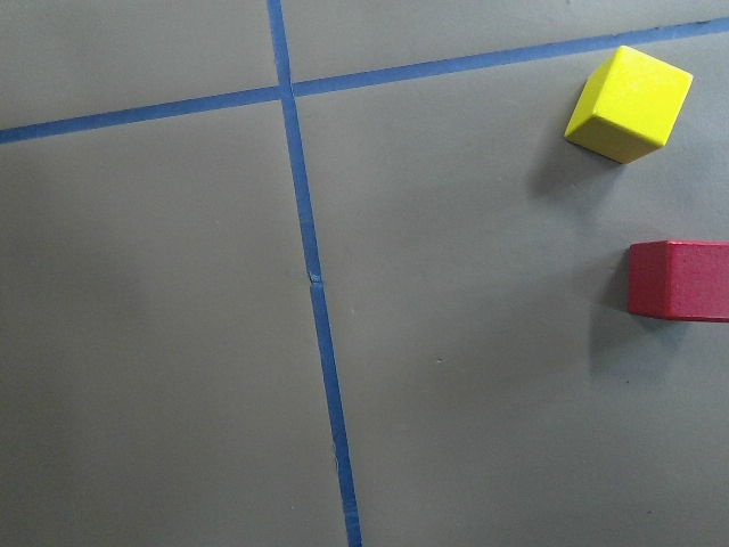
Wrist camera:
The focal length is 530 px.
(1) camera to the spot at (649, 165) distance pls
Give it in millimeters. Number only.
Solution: 371
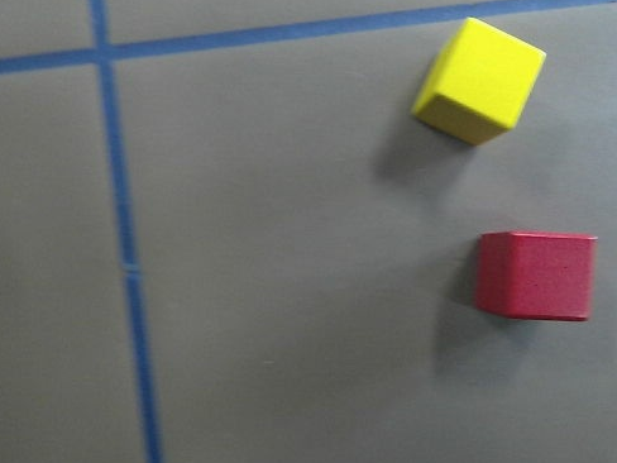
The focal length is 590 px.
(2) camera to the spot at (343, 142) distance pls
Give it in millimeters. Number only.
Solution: 376
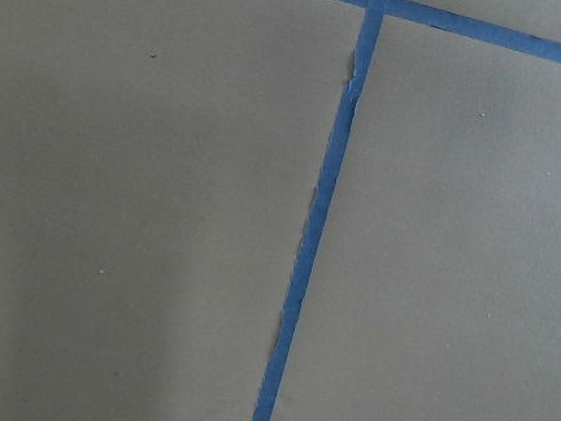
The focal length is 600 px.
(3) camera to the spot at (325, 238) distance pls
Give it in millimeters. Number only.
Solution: 336
